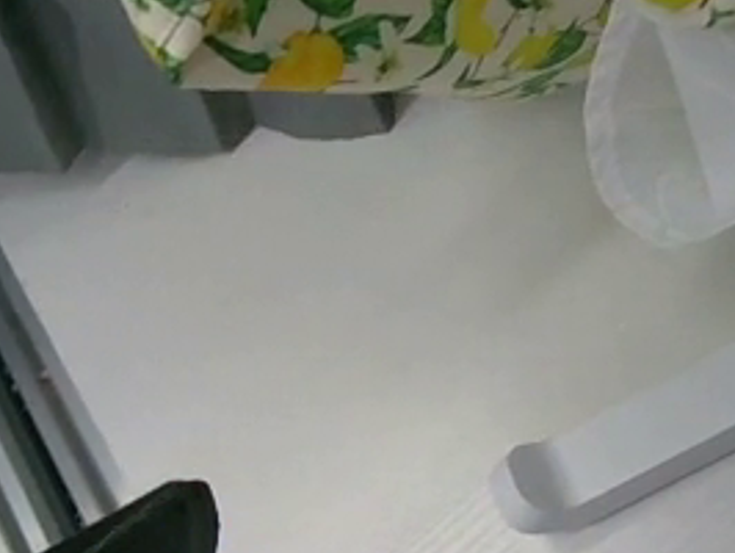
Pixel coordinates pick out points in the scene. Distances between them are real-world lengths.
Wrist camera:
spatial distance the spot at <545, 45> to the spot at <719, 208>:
0.070 m.
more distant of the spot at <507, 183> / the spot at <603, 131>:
The spot at <507, 183>.
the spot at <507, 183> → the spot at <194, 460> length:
0.178 m.
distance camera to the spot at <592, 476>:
0.369 m.
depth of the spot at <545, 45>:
0.308 m.
